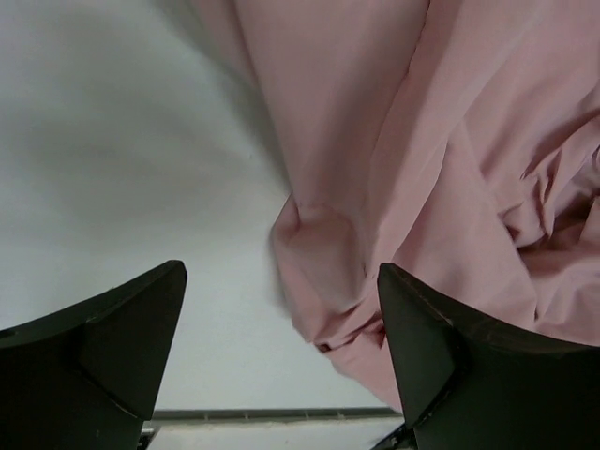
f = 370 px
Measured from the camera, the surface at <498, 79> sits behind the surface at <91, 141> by 4.5 cm.
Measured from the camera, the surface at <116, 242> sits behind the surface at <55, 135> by 5.0 cm.
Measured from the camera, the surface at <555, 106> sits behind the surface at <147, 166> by 5.7 cm.
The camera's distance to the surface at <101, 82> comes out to 17.4 cm.
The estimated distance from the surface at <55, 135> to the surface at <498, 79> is 26.1 cm.
